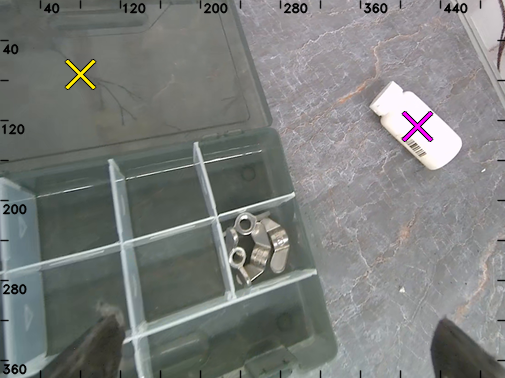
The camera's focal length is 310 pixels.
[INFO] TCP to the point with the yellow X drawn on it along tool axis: 0.252 m
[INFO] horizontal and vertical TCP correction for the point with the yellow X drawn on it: left by 0.194 m, up by 0.016 m
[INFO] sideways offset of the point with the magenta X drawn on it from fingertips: right by 0.165 m
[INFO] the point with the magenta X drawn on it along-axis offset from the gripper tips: 0.269 m
